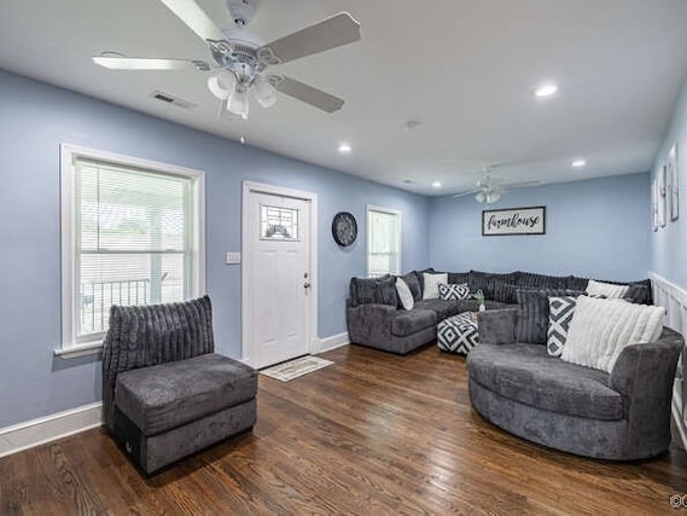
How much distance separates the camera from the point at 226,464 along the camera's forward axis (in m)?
2.16

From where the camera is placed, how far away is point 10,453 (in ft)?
7.57

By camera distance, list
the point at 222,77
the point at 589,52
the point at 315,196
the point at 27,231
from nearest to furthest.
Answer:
the point at 222,77, the point at 589,52, the point at 27,231, the point at 315,196

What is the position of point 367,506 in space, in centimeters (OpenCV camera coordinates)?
(13, 127, 175)

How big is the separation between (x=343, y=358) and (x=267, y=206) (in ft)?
6.72

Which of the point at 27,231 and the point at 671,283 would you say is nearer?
the point at 27,231

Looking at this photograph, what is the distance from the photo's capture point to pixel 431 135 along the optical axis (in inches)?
136

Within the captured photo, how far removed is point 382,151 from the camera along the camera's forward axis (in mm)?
4016

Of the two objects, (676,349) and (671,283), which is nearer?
(676,349)

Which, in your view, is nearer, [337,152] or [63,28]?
[63,28]

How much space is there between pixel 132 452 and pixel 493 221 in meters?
6.15

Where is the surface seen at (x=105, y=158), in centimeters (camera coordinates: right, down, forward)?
(-183, -76, 275)

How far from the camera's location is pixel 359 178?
5338 millimetres

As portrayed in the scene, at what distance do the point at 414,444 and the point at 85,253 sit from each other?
2.80 metres

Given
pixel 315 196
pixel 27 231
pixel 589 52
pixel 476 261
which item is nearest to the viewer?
pixel 589 52

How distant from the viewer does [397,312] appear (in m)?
4.57

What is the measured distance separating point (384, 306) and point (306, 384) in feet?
5.34

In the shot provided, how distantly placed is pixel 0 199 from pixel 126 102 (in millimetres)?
1079

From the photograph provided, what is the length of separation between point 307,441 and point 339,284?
8.89 ft

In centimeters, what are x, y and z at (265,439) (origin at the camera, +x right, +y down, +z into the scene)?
(-54, 127, 244)

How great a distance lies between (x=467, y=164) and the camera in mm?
4567

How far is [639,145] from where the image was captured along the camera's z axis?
361 cm

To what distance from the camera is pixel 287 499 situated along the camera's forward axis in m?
1.84
